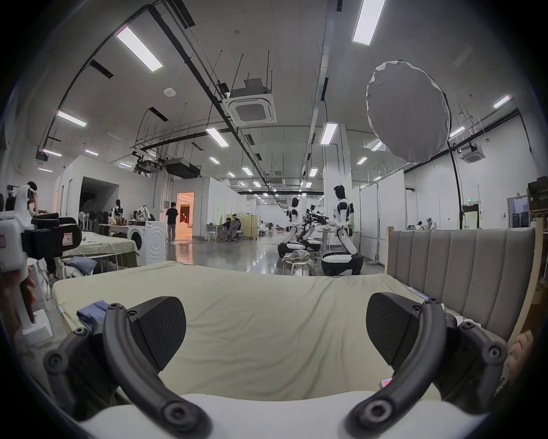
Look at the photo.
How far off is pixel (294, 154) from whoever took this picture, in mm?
The depth is 8678 mm.
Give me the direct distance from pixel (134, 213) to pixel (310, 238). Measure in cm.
About 755.9 cm.
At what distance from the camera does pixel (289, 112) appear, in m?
I'd say 5.511 m.
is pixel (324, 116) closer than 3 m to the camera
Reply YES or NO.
NO
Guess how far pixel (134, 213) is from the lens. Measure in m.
It's 5.515 m away.
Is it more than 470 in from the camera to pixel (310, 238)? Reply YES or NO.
NO
